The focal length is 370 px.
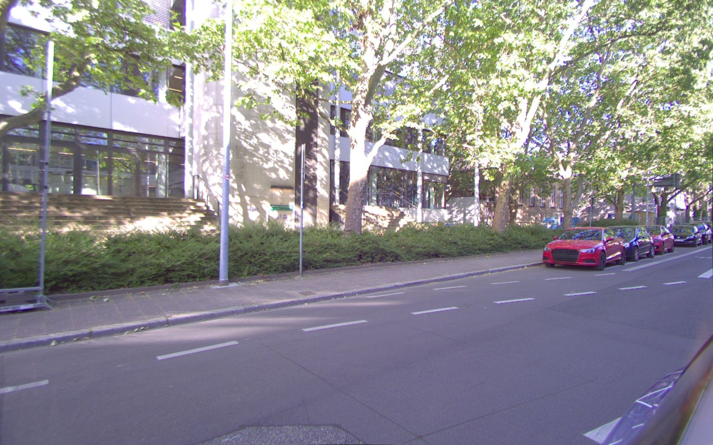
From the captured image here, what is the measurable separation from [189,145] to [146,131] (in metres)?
4.13

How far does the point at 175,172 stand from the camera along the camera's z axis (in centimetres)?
2146

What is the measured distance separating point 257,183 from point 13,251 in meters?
11.0

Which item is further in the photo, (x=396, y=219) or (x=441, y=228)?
(x=396, y=219)

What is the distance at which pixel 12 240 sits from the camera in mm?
6686

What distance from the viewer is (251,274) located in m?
8.62

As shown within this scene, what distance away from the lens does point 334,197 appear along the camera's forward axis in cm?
2120

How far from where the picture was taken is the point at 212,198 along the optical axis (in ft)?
54.3

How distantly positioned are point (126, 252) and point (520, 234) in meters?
15.7

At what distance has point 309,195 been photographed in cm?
1915

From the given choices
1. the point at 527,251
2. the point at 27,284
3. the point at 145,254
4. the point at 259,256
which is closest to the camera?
the point at 27,284

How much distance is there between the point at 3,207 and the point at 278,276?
31.7ft

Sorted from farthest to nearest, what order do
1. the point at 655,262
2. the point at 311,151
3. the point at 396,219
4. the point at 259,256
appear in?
the point at 396,219 > the point at 311,151 > the point at 655,262 > the point at 259,256

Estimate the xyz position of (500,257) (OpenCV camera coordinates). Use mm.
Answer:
(5764, 1470, 14333)

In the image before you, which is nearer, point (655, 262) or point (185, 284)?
point (185, 284)

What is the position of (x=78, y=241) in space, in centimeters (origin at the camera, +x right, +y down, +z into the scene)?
(-548, 46, 740)

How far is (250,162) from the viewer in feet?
55.8

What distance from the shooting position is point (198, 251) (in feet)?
27.4

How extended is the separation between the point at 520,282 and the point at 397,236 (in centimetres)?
496

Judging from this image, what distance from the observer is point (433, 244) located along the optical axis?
13.0m

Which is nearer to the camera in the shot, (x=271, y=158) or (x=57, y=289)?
(x=57, y=289)

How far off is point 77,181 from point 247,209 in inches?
313

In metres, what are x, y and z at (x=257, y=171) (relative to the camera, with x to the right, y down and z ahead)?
(-4.41, -2.11, 17.26)
